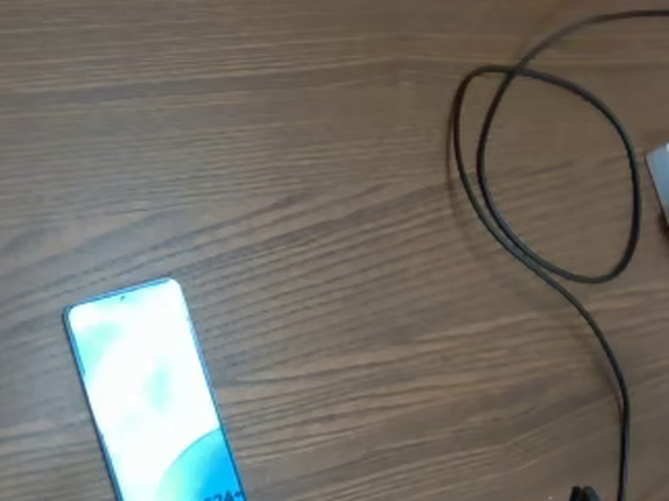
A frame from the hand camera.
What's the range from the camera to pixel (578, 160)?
63.0 centimeters
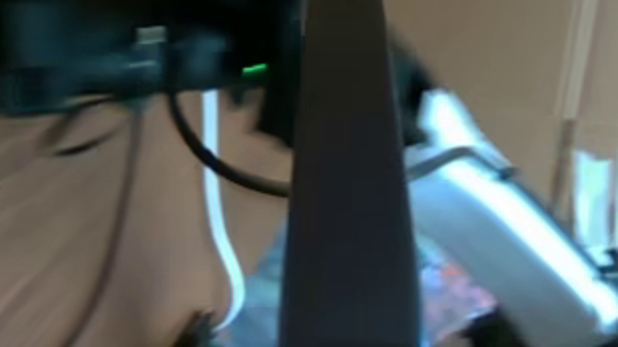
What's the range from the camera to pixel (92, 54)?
28.9 centimeters
